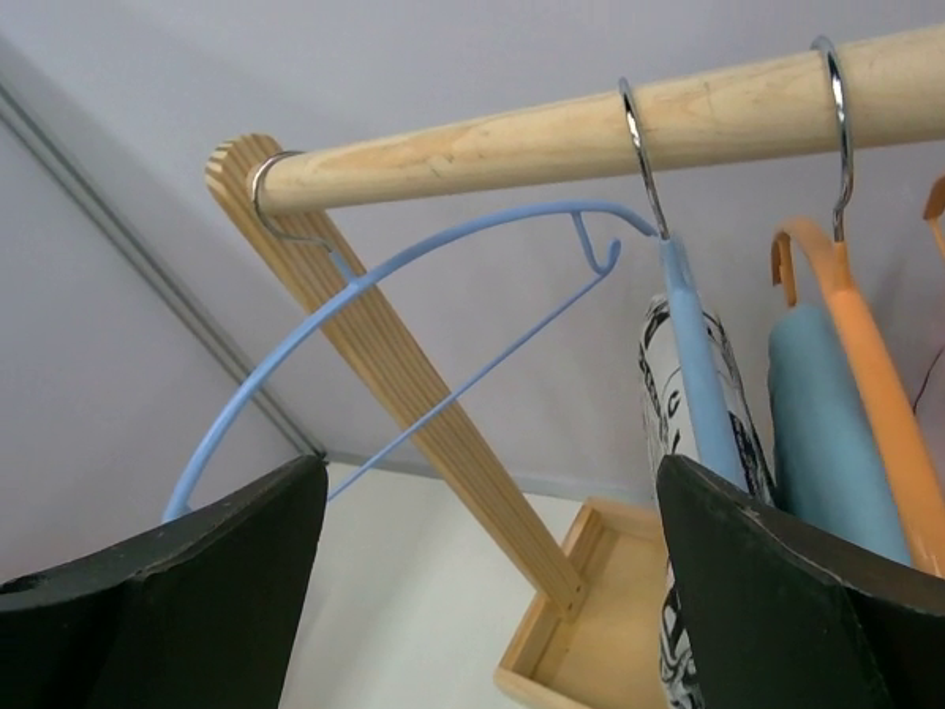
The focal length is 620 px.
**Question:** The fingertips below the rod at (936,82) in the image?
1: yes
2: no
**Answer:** 1

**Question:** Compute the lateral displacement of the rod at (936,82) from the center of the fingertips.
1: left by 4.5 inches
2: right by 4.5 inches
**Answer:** 2

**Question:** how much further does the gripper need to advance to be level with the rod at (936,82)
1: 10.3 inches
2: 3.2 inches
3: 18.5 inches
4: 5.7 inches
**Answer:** 2

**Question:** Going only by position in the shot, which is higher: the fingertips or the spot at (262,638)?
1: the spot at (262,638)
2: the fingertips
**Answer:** 2

